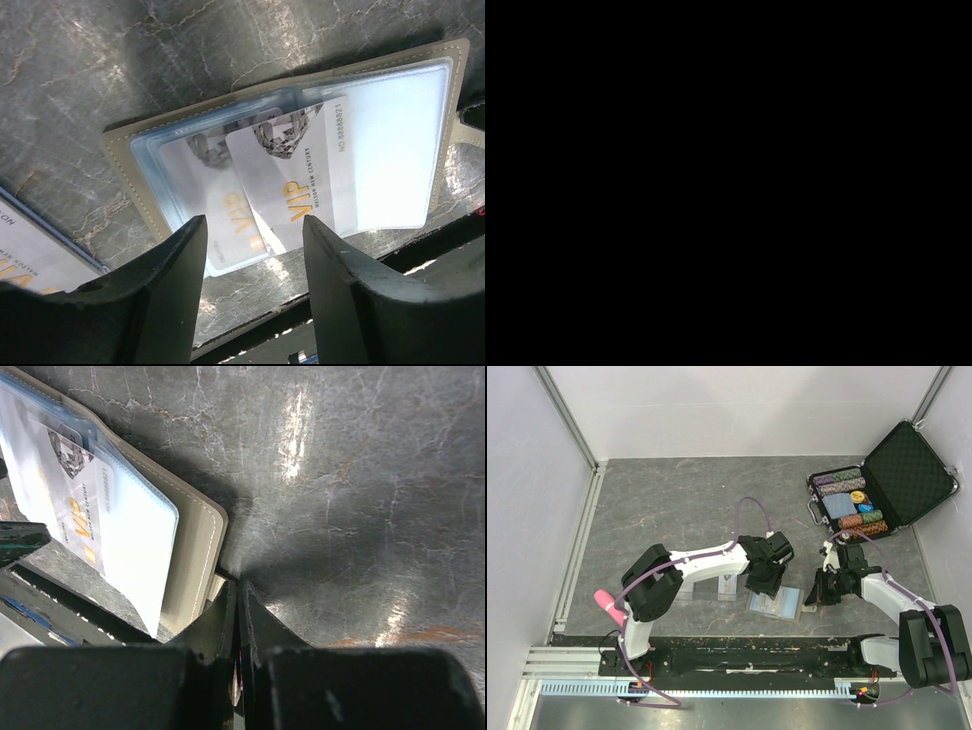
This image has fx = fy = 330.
The holder at (122, 163) — depth? A rough figure will do.
=> Approximately 0.15 meters
How far apart sideways are the gripper tips and the holder at (122, 163), and in what direction? A rough figure will do.
=> 0.06 meters to the left
